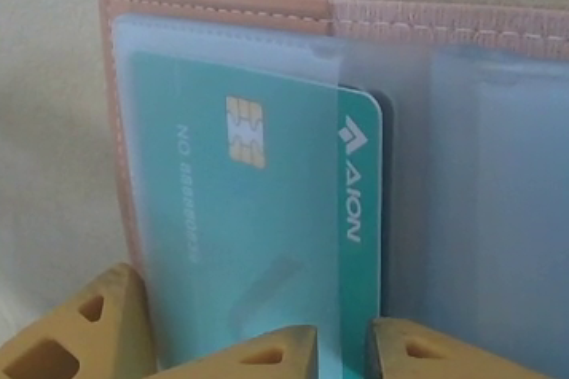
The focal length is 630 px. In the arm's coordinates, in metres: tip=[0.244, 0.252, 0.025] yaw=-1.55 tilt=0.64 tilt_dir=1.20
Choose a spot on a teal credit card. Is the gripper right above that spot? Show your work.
Teal credit card: pixel (268, 207)
Going straight down, the gripper lands at: (362, 336)
Error right in the picture: about -0.018 m
Error up in the picture: about 0.018 m
Picture right, in the arm's axes = (cos(yaw), sin(yaw)) = (cos(-1.55), sin(-1.55)) = (0.021, -1.000)
Picture up, in the arm's axes = (-sin(yaw), cos(yaw)) = (1.000, 0.021)
Move = error right * picture right + error up * picture up = -0.018 * (0.021, -1.000) + 0.018 * (1.000, 0.021) = (0.018, 0.018) m
New position = tip + move = (0.244, 0.252) + (0.018, 0.018) = (0.262, 0.270) m
Length of the move = sqrt(0.018^2 + 0.018^2) = 0.025 m
Lined up (within 0.02 m)? 0.025 >= 0.02, so no
